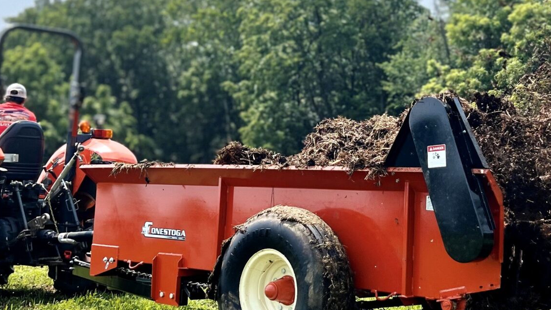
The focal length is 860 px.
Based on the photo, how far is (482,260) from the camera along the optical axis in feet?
16.7

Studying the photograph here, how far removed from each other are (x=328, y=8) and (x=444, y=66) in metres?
11.3

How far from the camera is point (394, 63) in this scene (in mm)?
35230

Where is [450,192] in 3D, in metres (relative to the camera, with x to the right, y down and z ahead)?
(1.03, 0.22, 4.99)

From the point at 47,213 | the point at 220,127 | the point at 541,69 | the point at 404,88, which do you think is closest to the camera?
the point at 541,69

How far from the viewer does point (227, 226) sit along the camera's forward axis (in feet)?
20.9

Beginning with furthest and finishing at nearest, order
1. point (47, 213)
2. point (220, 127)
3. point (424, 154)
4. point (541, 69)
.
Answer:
point (220, 127) → point (47, 213) → point (541, 69) → point (424, 154)

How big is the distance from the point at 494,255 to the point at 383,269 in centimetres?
73

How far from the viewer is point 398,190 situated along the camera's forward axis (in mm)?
5373

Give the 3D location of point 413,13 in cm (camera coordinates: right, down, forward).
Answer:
(678, -692, 4157)

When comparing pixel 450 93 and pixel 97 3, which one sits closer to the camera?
pixel 450 93

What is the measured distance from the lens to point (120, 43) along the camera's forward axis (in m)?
56.6

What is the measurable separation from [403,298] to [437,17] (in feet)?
123

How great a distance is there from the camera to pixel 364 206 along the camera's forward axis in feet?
18.3

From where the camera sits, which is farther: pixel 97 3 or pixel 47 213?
pixel 97 3

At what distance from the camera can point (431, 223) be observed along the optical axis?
206 inches

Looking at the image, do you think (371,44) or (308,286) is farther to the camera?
(371,44)

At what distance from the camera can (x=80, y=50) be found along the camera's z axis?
770cm

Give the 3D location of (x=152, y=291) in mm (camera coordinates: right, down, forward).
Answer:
(-927, 1042, 6786)

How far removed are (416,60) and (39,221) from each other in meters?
28.1

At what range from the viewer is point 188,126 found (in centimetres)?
5343

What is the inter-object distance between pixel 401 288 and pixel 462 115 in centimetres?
114

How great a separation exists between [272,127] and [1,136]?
94.4 ft
